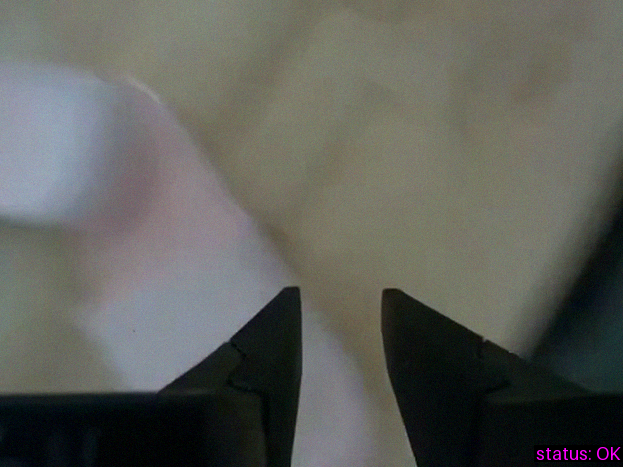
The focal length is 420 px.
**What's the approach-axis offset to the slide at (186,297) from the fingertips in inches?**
4.7 in

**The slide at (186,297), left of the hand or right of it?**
Left

